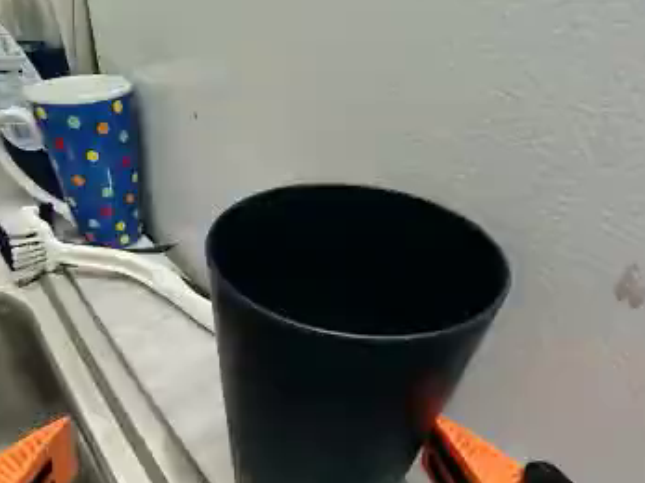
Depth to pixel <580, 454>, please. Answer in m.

Depth: 0.171 m.

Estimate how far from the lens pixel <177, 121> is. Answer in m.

About 0.353 m from the camera.

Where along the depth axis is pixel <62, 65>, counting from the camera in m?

Its depth is about 0.413 m.

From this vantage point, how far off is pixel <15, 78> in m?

0.386 m from the camera.

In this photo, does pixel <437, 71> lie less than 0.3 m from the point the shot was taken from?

yes

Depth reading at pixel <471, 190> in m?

I'd estimate 0.183 m.

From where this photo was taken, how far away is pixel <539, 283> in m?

0.171 m from the camera.

